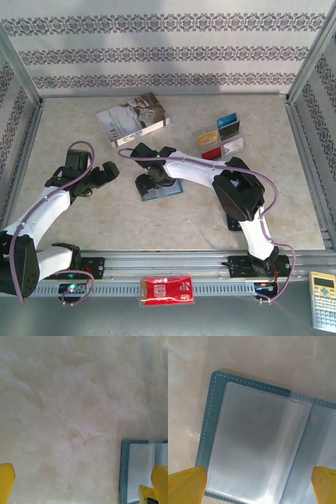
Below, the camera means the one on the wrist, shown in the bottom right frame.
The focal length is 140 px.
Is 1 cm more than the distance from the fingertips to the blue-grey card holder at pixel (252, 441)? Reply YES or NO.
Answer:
NO.
